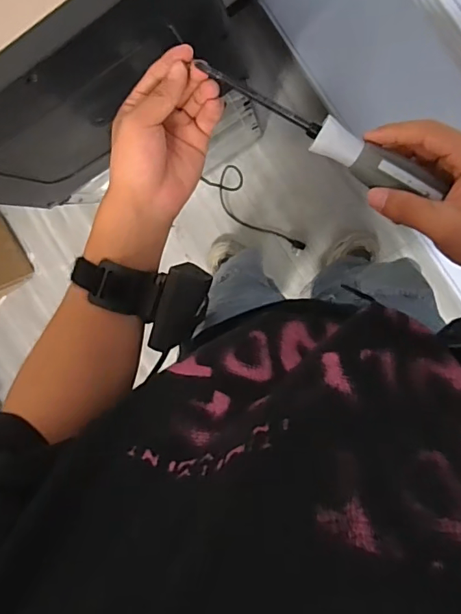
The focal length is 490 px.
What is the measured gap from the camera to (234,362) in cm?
37.1

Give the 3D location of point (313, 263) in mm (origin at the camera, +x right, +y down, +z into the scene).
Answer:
(228, -131, 1352)

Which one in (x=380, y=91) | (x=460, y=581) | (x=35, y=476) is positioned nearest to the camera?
(x=460, y=581)

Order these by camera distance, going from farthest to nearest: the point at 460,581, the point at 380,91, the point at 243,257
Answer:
the point at 380,91 > the point at 243,257 > the point at 460,581

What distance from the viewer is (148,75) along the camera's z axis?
13.78 inches

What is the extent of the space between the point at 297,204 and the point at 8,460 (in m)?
1.140

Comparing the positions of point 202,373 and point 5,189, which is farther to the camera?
point 5,189

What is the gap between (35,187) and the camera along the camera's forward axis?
0.586 m

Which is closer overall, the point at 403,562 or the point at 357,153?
the point at 403,562

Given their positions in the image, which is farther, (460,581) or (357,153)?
(357,153)

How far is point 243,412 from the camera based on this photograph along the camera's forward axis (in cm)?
33.6

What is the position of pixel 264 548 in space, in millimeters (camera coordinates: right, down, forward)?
(15, 103, 239)

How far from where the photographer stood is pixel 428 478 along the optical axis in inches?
10.68

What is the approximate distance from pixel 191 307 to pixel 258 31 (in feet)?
3.714

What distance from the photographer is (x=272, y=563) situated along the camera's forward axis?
0.770 feet

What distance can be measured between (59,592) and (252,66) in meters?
1.345

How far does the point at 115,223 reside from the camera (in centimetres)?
36.4

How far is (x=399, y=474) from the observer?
0.896ft

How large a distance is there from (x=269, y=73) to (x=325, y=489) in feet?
4.257

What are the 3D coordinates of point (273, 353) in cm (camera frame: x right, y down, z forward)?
(3.2, 3.1, 38.3)

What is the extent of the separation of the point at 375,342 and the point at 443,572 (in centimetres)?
15.1

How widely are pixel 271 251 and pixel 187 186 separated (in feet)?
3.354

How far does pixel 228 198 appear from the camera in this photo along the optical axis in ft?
4.506
